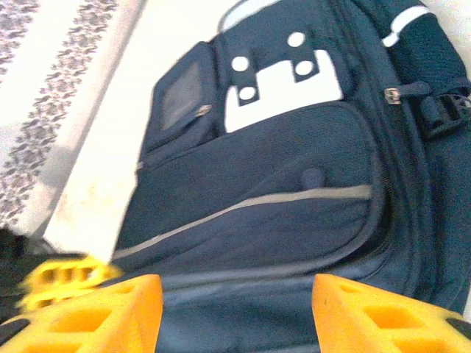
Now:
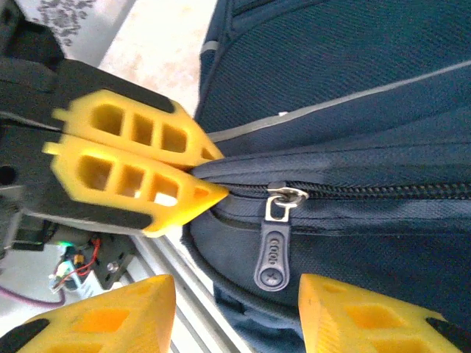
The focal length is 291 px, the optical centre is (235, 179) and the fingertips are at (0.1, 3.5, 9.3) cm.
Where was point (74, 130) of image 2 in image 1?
[29, 290]
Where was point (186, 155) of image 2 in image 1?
[93, 280]
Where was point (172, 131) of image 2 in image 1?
[84, 269]
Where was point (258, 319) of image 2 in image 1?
out of view
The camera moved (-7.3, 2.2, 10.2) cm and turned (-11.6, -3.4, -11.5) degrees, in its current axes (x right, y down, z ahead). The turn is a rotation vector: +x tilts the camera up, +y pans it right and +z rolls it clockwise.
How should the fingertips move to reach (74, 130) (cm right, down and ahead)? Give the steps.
Match in image 1: (29, 290)
Lens distortion: small
Without the rotation = (29, 290) rotated by (11.6, 3.4, 11.5) degrees = (50, 187)
Disparity in y = 187 - 130 = 57 px
Pixels from centre = 187 - 179 = 8 px
Depth = (focal length * move down - pixels from centre * move ahead) / disparity = (291 * 2.2 - 8 * 10.2) / 57 = (640.2 - 81.6) / 57 = 558.6 / 57 = 9.8 cm
Right of the camera = (x - centre x) * depth / focal length = (74 - 235) * 9.8 / 291 = -5.4 cm
Down from the camera = (y - centre y) * depth / focal length = (130 - 179) * 9.8 / 291 = -1.7 cm
From the fingertips = (right, down, depth) - fingertips = (-5.4, -1.7, 9.8) - (0.1, 3.5, 9.3) = (-5.5, -5.2, 0.5) cm
Is that point where the fingertips would close? no
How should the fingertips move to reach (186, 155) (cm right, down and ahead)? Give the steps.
Match in image 1: (93, 280)
Lens distortion: small
Without the rotation = (93, 280) rotated by (11.6, 3.4, 11.5) degrees = (108, 190)
Disparity in x = 108 - 186 = -78 px
Pixels from centre = 108 - 235 = -127 px
Depth = (focal length * move right - pixels from centre * move ahead) / disparity = (291 * (-7.3) - (-127) * 10.2) / (-78) = (-2124.3 - (-1295.4)) / (-78) = -828.9 / (-78) = 10.6 cm
Right of the camera = (x - centre x) * depth / focal length = (186 - 235) * 10.6 / 291 = -1.8 cm
Down from the camera = (y - centre y) * depth / focal length = (155 - 179) * 10.6 / 291 = -0.9 cm
From the fingertips = (right, down, depth) - fingertips = (-1.8, -0.9, 10.6) - (0.1, 3.5, 9.3) = (-1.9, -4.4, 1.3) cm
Is that point where the fingertips would close? no
